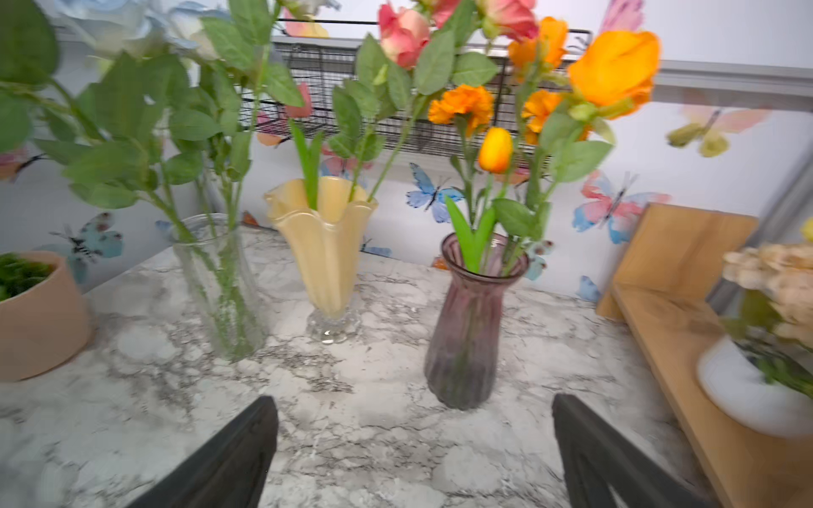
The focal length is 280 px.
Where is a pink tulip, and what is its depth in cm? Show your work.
Pixel: (405, 27)
Edge pixels: (378, 24), (424, 46)
Apparent span = sqrt((424 - 378)**2 + (46 - 24)**2) = 51 px
Real span ~ 5.4 cm
Distance from the camera = focal length * real span / apparent span = 280 * 5.4 / 51 = 29.6 cm
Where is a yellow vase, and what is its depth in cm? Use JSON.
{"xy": [323, 233], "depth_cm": 34.5}
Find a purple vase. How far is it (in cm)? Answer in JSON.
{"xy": [461, 355], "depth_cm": 35.1}
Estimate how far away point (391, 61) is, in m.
0.327
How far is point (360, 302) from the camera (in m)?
0.559
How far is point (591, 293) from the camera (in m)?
0.597
